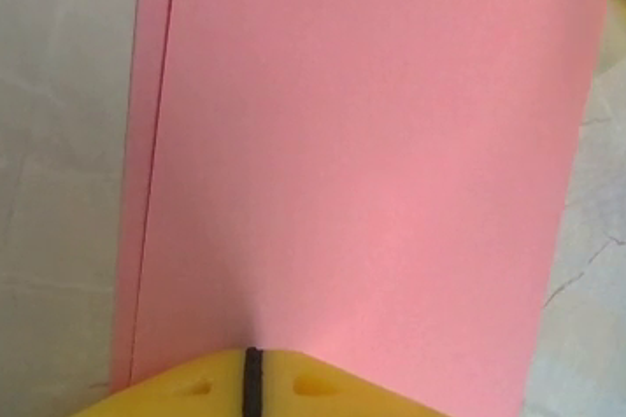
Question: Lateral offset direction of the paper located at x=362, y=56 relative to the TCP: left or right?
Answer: right

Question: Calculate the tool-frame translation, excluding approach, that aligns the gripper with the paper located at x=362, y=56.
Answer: right 1.4 cm and up 4.1 cm

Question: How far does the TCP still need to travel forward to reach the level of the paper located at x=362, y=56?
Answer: approx. 1.7 cm

